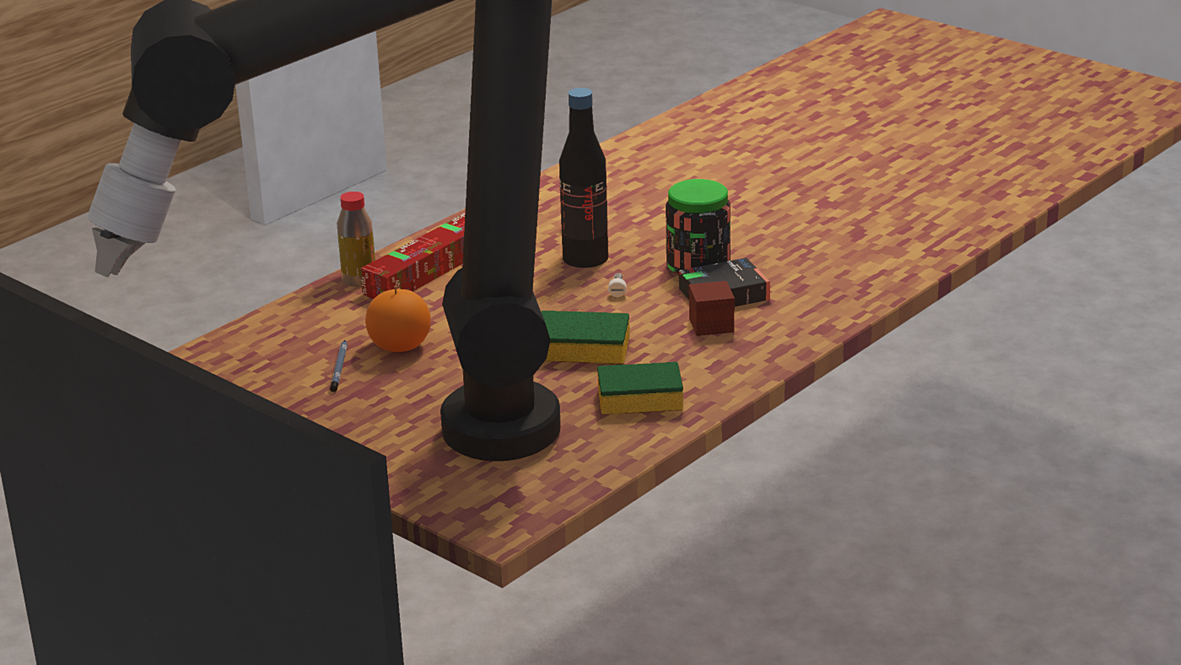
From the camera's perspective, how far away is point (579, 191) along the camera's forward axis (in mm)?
2696

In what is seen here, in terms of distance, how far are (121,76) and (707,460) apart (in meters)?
1.84

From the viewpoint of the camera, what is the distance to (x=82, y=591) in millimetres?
2430

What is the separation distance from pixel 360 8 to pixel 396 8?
1.42 inches

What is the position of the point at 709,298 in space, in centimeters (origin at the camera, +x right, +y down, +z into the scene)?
(14.4, -4.1, 256.4)

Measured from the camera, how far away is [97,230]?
7.148ft

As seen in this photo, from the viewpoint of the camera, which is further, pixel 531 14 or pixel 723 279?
pixel 723 279

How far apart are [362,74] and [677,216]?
8.020 feet

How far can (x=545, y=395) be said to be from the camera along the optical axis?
2.39m

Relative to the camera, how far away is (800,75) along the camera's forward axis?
3311 mm

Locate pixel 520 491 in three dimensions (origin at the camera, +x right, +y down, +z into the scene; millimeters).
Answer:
(-75, 171, 2285)

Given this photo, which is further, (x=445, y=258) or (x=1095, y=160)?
(x=1095, y=160)

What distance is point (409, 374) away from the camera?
8.254ft

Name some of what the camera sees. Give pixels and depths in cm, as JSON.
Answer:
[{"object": "bottle", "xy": [354, 237], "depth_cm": 268.6}, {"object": "sponge", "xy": [587, 336], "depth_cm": 251.8}]

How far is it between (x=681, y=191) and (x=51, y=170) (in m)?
2.58

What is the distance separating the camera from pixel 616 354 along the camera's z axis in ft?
8.26

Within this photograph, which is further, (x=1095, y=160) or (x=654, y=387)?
(x=1095, y=160)

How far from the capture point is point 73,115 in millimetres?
4877
